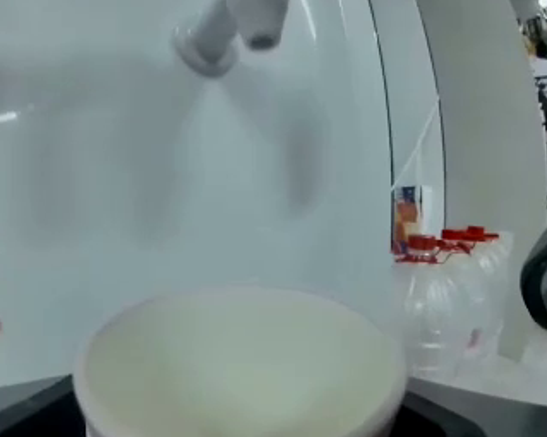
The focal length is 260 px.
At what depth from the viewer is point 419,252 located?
0.547 metres

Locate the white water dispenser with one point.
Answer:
(105, 177)

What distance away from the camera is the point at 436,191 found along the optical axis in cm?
109.2

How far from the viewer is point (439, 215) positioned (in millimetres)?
1049

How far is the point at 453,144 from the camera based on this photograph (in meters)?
1.031

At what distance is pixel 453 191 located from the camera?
3.410ft

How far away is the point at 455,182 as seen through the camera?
3.387 feet

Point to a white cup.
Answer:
(244, 388)

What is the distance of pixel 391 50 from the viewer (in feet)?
3.924
